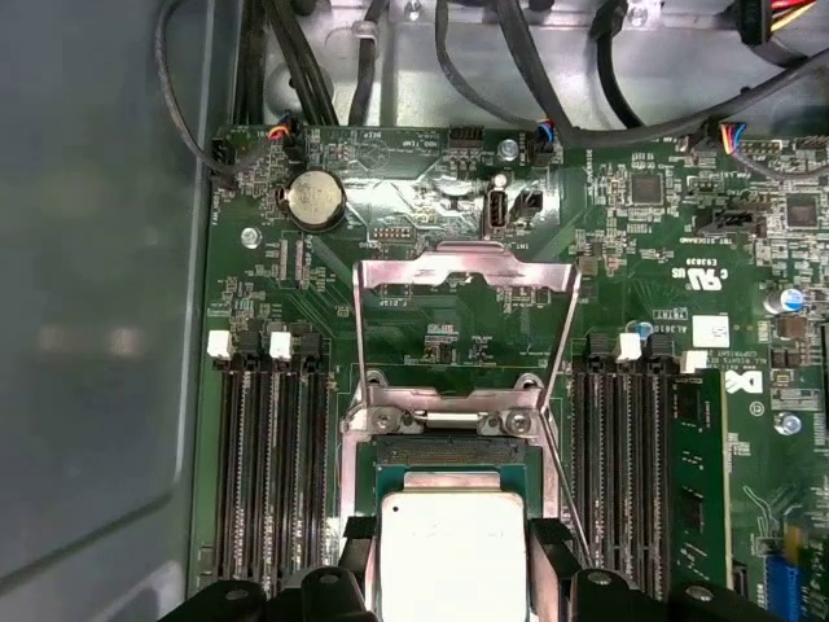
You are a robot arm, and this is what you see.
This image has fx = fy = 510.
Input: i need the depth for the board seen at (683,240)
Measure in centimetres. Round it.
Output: From where the picture was taken, the board seen at (683,240) is about 19 centimetres away.
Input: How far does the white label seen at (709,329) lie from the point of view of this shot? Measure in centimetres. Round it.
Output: In camera coordinates, the white label seen at (709,329) has a depth of 19 centimetres.
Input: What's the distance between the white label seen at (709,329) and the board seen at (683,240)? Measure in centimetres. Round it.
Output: The distance separating the white label seen at (709,329) and the board seen at (683,240) is roughly 3 centimetres.
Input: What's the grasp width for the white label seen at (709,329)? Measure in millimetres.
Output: Side to side, the width of the white label seen at (709,329) is about 13 millimetres.
